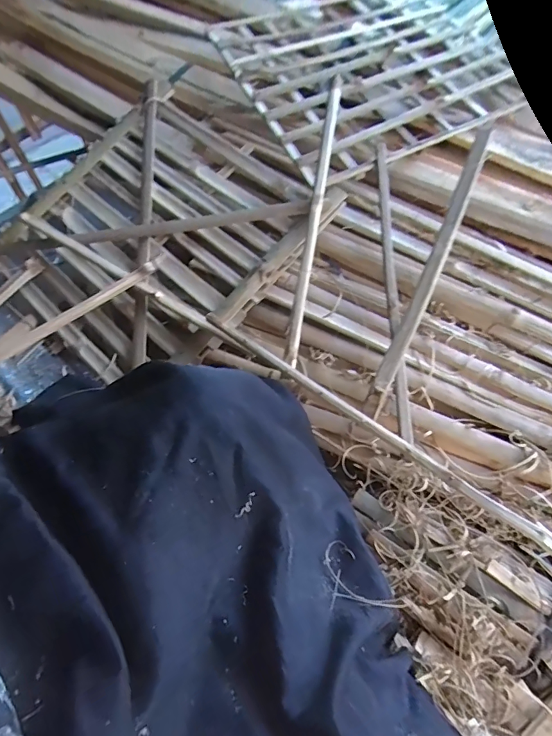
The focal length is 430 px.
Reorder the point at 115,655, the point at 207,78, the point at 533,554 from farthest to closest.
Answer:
the point at 207,78 → the point at 533,554 → the point at 115,655

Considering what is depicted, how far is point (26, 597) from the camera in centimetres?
35.5

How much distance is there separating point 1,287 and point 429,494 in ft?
2.56

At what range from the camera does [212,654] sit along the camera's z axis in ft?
1.27

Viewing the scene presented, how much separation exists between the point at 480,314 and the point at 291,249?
0.31m

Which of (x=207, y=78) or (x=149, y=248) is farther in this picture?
(x=207, y=78)

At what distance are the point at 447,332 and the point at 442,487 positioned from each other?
23.4 cm

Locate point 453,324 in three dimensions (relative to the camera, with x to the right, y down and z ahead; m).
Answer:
(0.270, -0.066, 0.654)

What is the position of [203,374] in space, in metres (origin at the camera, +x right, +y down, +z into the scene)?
(-0.079, 0.007, 0.469)

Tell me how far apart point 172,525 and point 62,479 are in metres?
0.13

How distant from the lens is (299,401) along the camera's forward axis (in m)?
0.65

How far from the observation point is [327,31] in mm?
1045

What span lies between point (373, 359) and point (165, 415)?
34.6 centimetres

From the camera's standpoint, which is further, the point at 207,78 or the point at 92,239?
the point at 207,78

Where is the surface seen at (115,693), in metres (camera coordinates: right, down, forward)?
(-0.116, 0.234, 0.307)

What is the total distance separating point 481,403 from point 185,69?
1.03m

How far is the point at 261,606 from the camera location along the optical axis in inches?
16.38

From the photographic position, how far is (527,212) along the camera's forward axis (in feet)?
2.36

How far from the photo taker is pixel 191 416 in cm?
43.1

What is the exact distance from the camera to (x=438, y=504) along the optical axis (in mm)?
564

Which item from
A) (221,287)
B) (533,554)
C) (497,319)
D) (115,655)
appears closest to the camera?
(115,655)

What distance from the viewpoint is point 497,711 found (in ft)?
1.47

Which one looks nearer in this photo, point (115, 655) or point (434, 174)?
point (115, 655)
